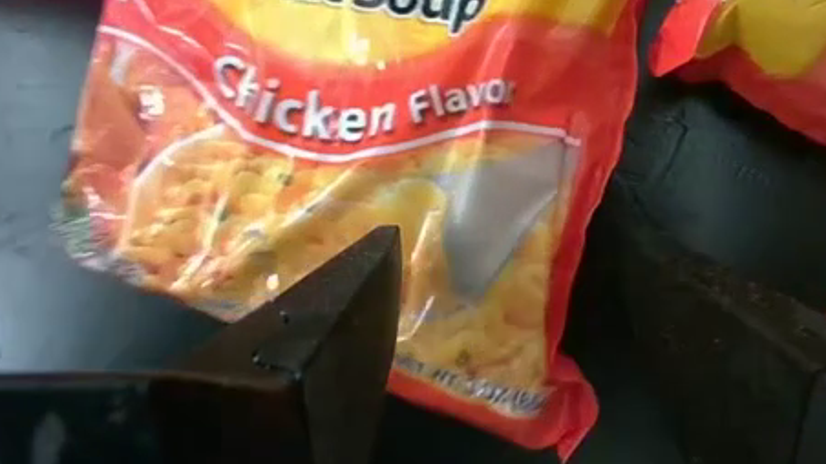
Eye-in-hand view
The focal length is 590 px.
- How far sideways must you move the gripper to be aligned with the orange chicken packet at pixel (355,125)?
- 1.2 inches left
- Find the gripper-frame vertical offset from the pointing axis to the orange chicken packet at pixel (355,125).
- 0.7 inches up
